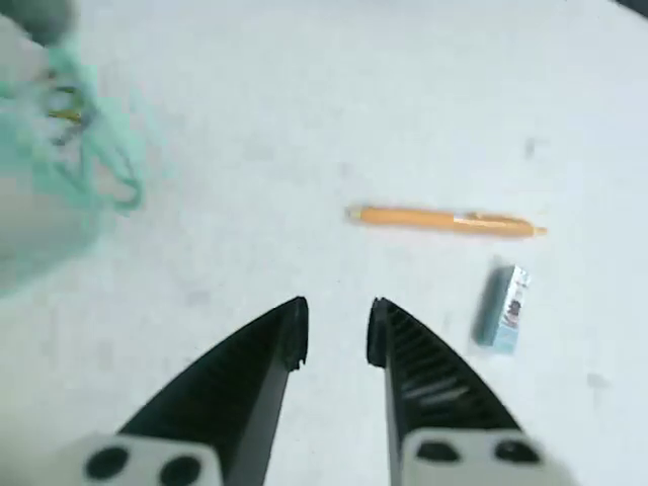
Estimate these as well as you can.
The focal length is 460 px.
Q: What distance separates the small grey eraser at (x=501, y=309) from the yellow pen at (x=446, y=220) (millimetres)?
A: 75
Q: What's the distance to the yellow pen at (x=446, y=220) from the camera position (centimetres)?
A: 33.5
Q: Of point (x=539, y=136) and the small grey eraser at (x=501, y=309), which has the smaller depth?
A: small grey eraser at (x=501, y=309)
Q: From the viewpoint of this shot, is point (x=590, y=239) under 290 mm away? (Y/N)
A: N
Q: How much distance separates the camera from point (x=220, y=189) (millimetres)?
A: 298
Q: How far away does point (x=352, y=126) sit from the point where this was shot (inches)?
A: 13.1
